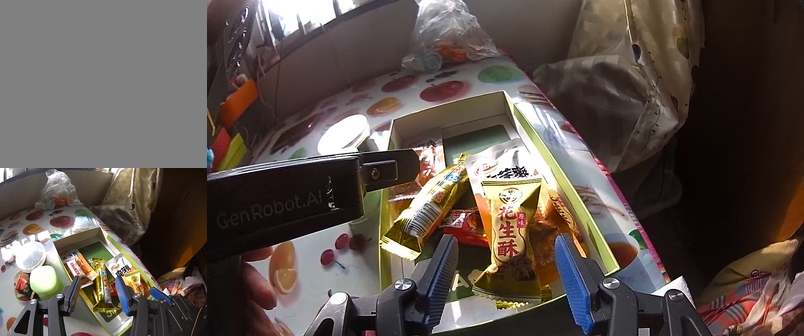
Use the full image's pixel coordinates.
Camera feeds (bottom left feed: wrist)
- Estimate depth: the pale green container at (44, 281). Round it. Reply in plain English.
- Close to 4 inches.
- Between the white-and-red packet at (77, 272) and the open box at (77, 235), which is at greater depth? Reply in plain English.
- I'd go with the open box.
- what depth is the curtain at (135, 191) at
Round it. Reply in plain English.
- Its depth is about 18 inches.
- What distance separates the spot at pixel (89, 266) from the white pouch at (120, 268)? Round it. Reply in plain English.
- About 3 inches, straight-line.
